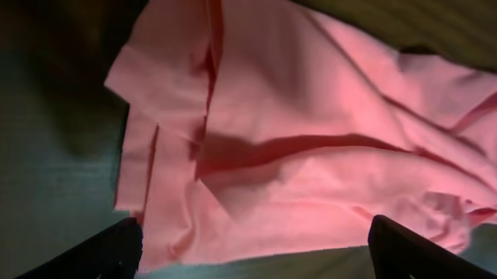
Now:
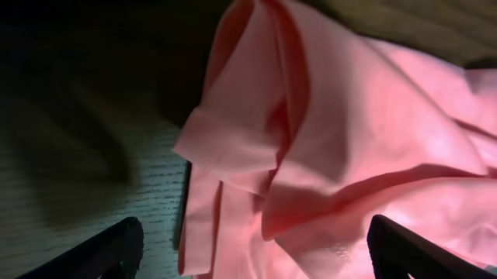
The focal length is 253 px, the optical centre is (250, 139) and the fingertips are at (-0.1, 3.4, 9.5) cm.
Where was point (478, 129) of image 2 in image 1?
[405, 108]
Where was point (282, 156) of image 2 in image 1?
[209, 103]
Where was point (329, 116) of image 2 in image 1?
[247, 67]
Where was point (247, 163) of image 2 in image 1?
[177, 106]
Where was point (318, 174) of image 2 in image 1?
[243, 125]
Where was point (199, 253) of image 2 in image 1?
[132, 191]
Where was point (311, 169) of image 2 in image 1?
[237, 119]
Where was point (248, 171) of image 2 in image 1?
[181, 115]
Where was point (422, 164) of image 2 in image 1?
[352, 134]
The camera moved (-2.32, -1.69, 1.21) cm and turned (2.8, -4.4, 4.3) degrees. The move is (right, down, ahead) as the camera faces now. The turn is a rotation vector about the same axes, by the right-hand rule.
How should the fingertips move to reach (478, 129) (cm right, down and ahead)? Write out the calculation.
Same point in image 1: (405, 108)
Lens distortion: small
With the camera's turn undone = (405, 108) rotated by (-2.8, 4.4, -4.3) degrees = (430, 106)
Shift in x = 430 - 478 = -48 px
Pixels from centre = 430 - 250 = 180 px
Depth = (focal length * move right - pixels from centre * move ahead) / shift = (253 * (-2.32) - 180 * 1.21) / (-48) = (-586.96 - 217.8) / (-48) = -804.76 / (-48) = 16.8 cm
Right of the camera: about 15.3 cm
Down from the camera: about -0.7 cm
From the fingertips = (right, down, depth) - fingertips = (15.3, -0.7, 16.8) - (-0.1, 3.4, 9.5) = (15.4, -4.1, 7.3) cm
Between the fingers? no
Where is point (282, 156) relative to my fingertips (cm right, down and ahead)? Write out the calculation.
Same point in image 1: (209, 103)
Lens distortion: small
With the camera's turn undone = (209, 103) rotated by (-2.8, 4.4, -4.3) degrees = (227, 118)
Shift in x = 227 - 282 = -55 px
Pixels from centre = 227 - 250 = -23 px
Depth = (focal length * move right - pixels from centre * move ahead) / shift = (253 * (-2.32) - (-23) * 1.21) / (-55) = (-586.96 - (-27.83)) / (-55) = -559.13 / (-55) = 10.2 cm
Right of the camera = (x - centre x) * depth / focal length = (282 - 250) * 10.2 / 253 = 1.3 cm
Down from the camera = (y - centre y) * depth / focal length = (156 - 139) * 10.2 / 253 = 0.7 cm
From the fingertips = (right, down, depth) - fingertips = (1.3, 0.7, 10.2) - (-0.1, 3.4, 9.5) = (1.4, -2.7, 0.7) cm
Between the fingers? no
